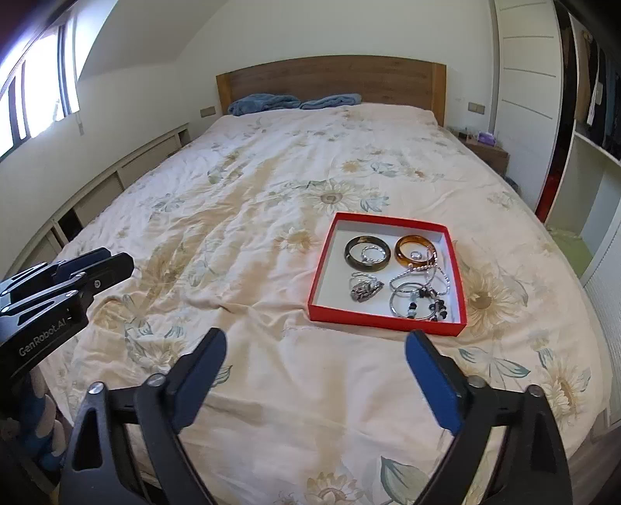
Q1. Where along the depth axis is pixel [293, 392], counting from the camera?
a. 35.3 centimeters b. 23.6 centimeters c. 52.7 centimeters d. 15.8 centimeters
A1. b

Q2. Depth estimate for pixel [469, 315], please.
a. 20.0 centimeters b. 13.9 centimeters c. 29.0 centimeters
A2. c

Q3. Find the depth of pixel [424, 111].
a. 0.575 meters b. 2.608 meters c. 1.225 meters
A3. c

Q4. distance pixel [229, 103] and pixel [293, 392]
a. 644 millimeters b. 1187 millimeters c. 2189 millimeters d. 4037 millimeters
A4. c

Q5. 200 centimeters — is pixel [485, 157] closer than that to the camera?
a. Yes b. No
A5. a

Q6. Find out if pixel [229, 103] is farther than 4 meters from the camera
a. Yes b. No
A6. b

